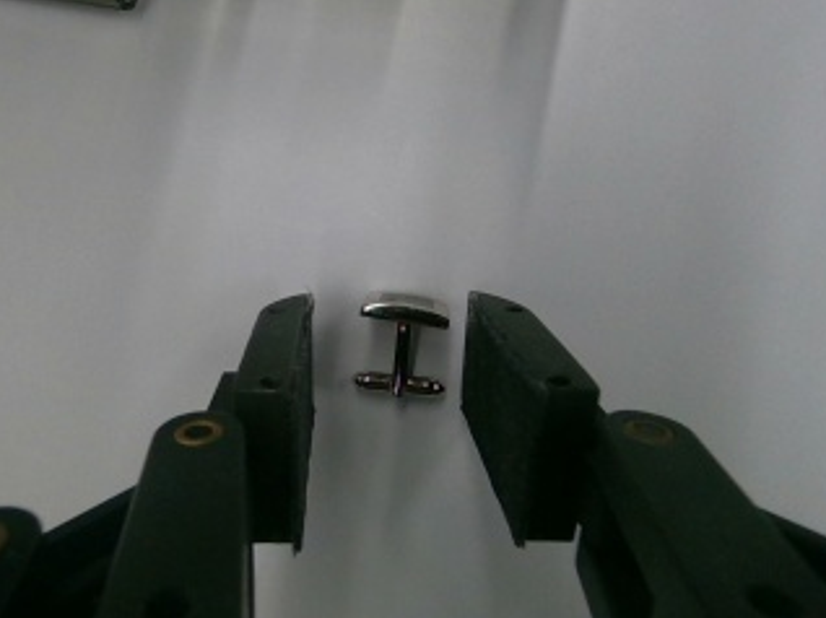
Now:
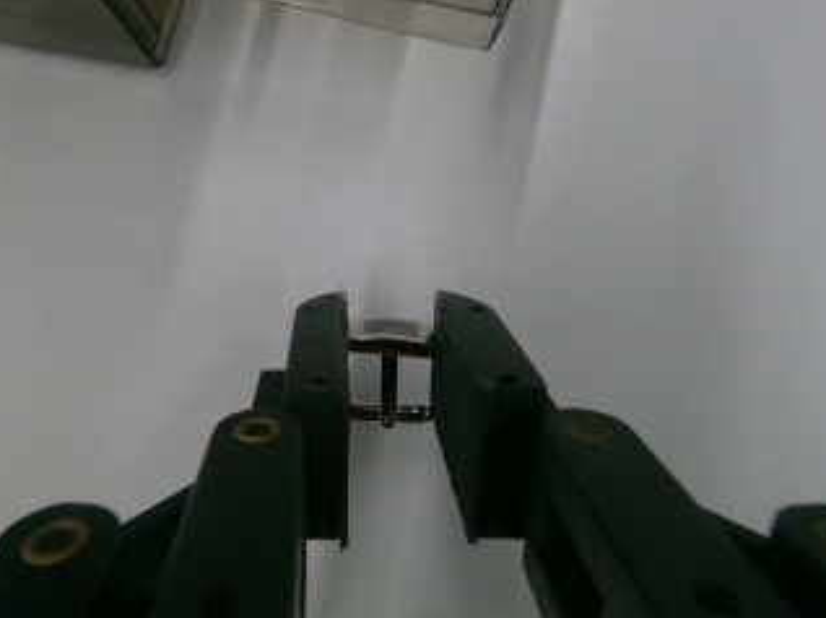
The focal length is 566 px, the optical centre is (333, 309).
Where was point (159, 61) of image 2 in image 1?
[130, 2]
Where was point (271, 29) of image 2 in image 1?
out of view
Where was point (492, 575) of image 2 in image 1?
[511, 568]
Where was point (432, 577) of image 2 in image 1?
[444, 572]
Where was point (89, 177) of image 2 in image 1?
[55, 137]
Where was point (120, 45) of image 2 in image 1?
out of view
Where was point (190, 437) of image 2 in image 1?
hidden
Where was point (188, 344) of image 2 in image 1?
[168, 319]
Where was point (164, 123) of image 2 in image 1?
[137, 74]
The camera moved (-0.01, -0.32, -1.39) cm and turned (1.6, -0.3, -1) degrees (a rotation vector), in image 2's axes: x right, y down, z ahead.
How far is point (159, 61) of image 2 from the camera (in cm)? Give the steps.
Same point in image 1: (130, 2)
Lens distortion: small
Without the rotation = (130, 2) rotated by (-1.6, 0.3, 1) degrees = (141, 19)
Disparity in y = 19 − 61 = -42 px
Pixels from centre = 19 − 309 = -290 px
Depth = (focal length × move down − pixels from centre × move ahead) ÷ disparity = (566 × (-0.32) − (-290) × (-1.39)) ÷ (-42) = (-181.12 − 403.1) ÷ (-42) = -584.22 ÷ (-42) = 13.9 cm
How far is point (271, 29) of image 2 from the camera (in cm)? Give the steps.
Same point in image 1: out of view, so can't triangulate
Depth ≈ 14.5 cm
